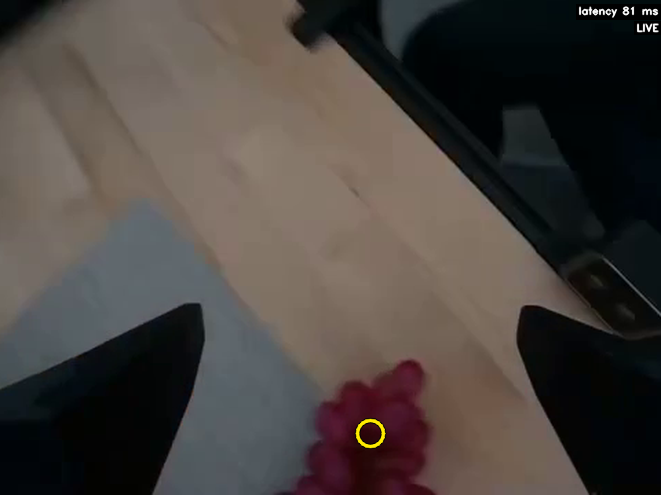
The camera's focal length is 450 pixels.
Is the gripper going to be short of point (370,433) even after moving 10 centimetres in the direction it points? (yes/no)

No

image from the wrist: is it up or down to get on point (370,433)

Down

